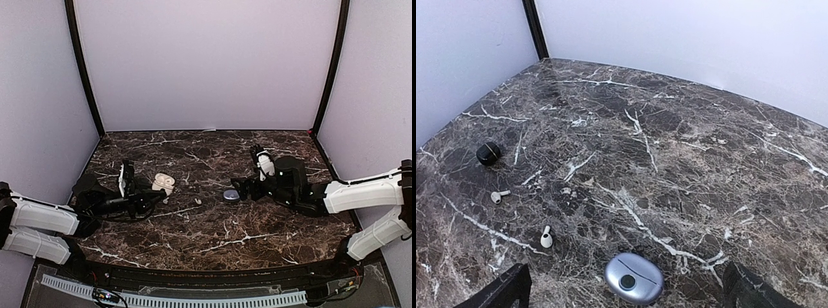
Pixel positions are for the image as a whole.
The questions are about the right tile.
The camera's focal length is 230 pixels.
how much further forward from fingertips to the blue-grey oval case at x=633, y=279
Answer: Approx. 0.075 m.
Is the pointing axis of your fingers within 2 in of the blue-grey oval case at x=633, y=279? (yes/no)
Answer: no
